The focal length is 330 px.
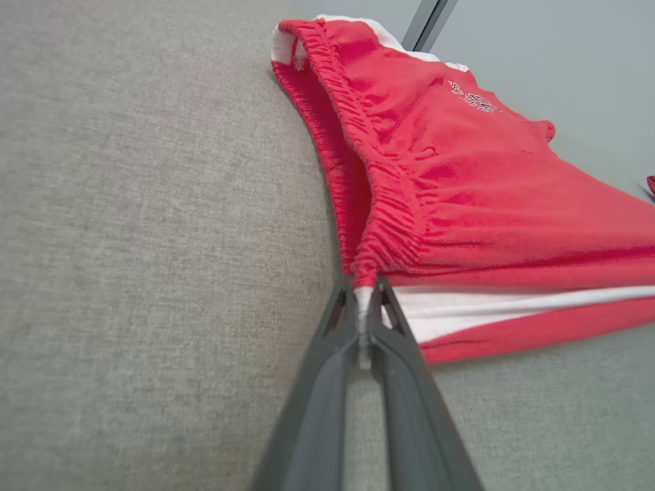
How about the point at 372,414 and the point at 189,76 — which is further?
the point at 189,76

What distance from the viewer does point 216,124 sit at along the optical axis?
0.171 meters

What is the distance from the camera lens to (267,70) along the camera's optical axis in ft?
0.716

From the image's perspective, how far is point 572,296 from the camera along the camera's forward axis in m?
0.167

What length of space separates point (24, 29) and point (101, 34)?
32mm

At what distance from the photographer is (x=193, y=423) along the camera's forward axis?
0.327 feet

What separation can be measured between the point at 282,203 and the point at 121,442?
10.1cm

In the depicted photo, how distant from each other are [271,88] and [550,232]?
0.179m

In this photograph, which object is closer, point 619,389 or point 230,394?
point 230,394

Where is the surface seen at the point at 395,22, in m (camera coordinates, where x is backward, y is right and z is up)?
(-0.626, 0.127, 0.419)

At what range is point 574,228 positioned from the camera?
0.170 metres

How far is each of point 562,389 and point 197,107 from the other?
9.00 inches

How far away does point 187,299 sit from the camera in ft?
0.387

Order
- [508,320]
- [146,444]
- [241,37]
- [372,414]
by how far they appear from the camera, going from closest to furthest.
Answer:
[146,444]
[372,414]
[508,320]
[241,37]

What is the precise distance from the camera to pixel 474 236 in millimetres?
155

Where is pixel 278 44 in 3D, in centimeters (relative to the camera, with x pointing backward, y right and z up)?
(-21.4, -3.0, 12.3)

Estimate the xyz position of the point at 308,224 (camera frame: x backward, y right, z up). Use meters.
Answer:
(-0.152, -0.008, 0.009)

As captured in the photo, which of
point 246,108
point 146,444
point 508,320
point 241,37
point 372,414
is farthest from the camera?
point 241,37

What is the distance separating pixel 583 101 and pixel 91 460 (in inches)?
40.43

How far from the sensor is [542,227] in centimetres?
16.7

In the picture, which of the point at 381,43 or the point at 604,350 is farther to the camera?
the point at 381,43

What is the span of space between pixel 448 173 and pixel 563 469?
155 millimetres

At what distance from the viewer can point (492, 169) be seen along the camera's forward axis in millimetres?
197
